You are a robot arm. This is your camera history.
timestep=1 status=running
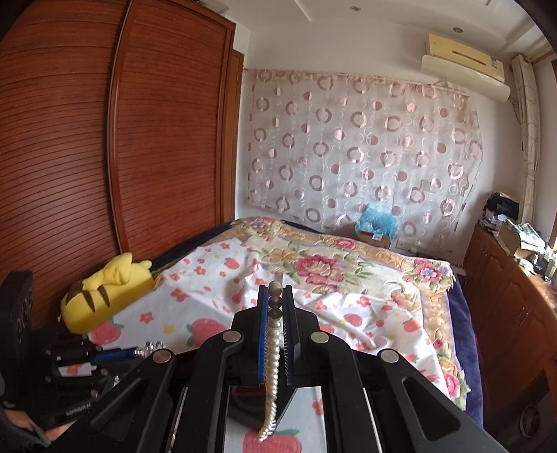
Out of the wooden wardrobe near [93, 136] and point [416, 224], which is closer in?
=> It looks like the wooden wardrobe near [93, 136] is nearer.
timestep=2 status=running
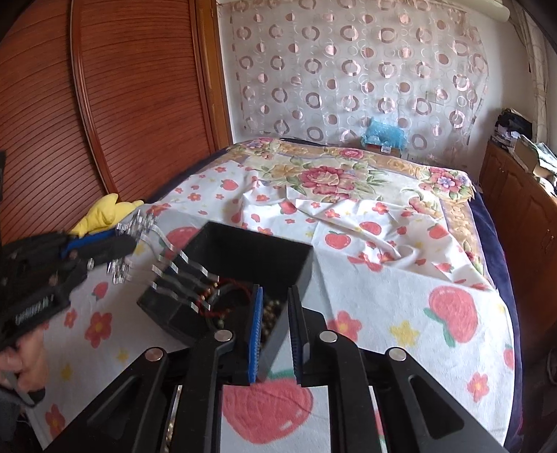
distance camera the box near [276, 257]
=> I'd estimate 0.23 m.
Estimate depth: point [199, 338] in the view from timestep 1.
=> About 0.37 m.
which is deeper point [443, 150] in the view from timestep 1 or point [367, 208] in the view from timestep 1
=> The farther one is point [367, 208] in the view from timestep 1.
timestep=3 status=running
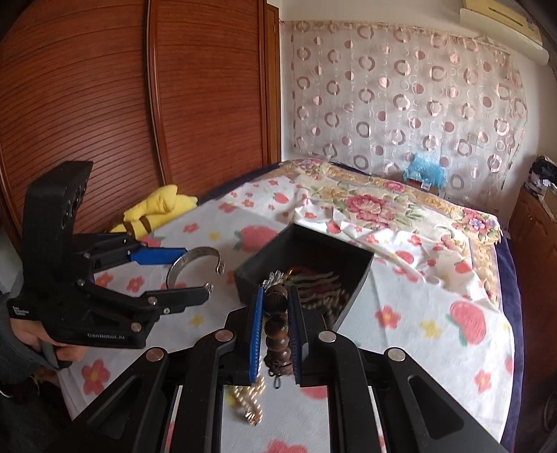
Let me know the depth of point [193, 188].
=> Roughly 1.04 m.
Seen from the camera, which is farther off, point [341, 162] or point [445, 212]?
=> Point [341, 162] is the more distant one.
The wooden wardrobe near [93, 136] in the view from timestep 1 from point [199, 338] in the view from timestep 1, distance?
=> Looks like 0.84 m.
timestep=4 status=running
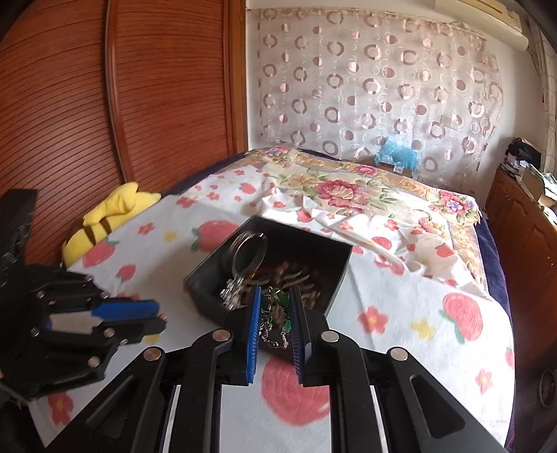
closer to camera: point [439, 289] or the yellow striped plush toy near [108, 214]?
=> Point [439, 289] is the nearer one.
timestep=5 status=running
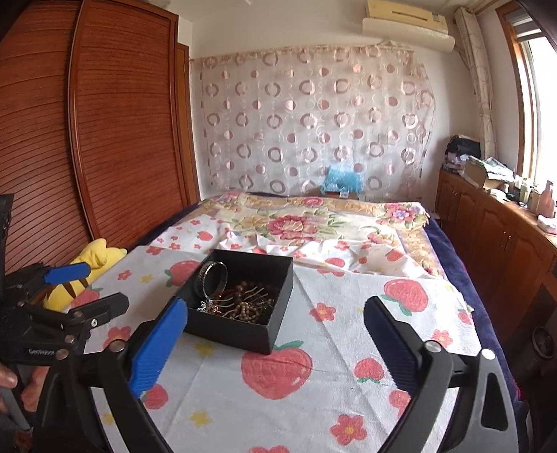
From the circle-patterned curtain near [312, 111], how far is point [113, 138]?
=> About 1.63 m.
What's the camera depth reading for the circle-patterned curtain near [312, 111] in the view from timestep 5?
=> The circle-patterned curtain near [312, 111] in the view from timestep 5 sits about 1.83 m away.
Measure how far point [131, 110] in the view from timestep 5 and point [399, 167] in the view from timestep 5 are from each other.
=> About 2.07 m, straight-line.
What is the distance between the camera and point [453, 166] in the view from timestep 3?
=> Its depth is about 1.45 m.
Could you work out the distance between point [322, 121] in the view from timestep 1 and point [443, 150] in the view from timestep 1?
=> Close to 1.12 m.
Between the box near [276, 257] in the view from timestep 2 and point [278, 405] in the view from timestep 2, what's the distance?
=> roughly 0.14 m
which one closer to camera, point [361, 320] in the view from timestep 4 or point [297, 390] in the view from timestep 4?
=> Going with point [297, 390] in the view from timestep 4.
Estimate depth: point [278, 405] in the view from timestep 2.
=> About 0.15 m from the camera.
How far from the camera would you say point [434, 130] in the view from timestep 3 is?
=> 1.44 m.
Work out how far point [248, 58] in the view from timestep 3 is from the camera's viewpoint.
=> Maybe 0.99 m.
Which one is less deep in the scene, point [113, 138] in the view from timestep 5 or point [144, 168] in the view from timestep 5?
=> Pretty sure it's point [113, 138] in the view from timestep 5.
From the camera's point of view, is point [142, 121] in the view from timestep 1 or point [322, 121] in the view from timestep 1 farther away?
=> Point [322, 121] in the view from timestep 1 is more distant.
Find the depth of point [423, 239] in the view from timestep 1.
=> Estimated at 1.74 m.
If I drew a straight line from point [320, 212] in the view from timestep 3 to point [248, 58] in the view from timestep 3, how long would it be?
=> Roughly 0.95 m in a straight line.
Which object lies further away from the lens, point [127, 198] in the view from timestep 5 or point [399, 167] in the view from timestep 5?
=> It would be point [399, 167] in the view from timestep 5.
